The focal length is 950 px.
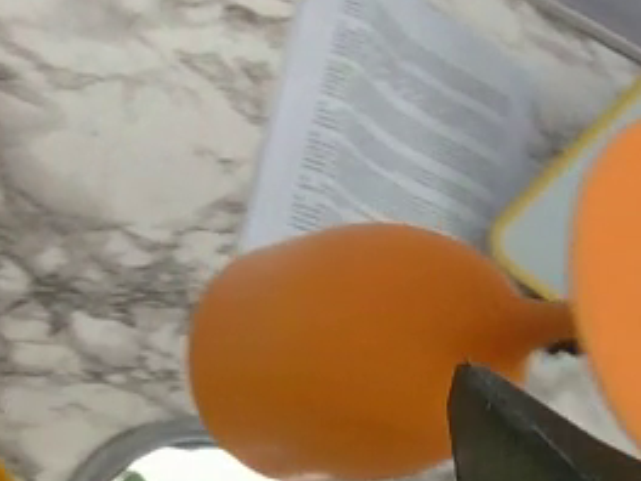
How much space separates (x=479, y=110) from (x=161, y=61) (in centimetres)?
25.1

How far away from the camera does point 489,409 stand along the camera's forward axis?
0.13 meters

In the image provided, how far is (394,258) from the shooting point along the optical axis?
0.25m

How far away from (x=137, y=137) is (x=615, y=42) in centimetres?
46.3

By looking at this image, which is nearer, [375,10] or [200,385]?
[200,385]

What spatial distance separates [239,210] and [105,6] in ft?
0.44

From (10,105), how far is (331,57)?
21.4 centimetres

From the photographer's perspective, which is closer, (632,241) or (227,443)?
(632,241)

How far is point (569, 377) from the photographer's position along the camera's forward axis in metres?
0.68

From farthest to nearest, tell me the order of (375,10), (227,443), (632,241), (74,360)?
1. (375,10)
2. (74,360)
3. (227,443)
4. (632,241)

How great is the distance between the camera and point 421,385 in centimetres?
23.7

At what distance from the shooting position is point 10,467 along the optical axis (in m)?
0.43

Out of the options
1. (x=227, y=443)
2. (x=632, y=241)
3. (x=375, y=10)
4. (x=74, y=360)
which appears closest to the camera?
(x=632, y=241)

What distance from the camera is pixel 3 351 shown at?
1.447 feet

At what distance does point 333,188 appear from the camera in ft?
1.90

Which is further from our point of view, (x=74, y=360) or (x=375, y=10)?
(x=375, y=10)

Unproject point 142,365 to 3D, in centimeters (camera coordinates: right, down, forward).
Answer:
(-9.2, 6.4, 48.3)

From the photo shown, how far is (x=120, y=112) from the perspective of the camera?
510mm

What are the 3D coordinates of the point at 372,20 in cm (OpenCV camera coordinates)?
(3.3, -14.3, 62.9)

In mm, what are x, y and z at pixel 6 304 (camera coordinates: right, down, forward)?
(-152, 31, 447)

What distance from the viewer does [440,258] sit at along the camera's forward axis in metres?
0.25

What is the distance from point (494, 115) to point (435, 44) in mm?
67

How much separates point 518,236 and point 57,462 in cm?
32.7
